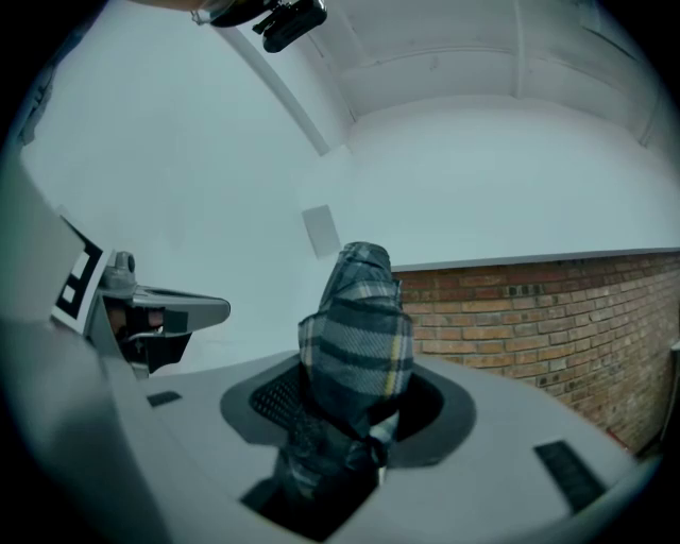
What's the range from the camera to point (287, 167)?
0.641 metres
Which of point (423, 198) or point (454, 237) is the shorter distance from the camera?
point (454, 237)
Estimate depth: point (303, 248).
0.720 metres
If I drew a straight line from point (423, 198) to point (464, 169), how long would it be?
0.310 metres
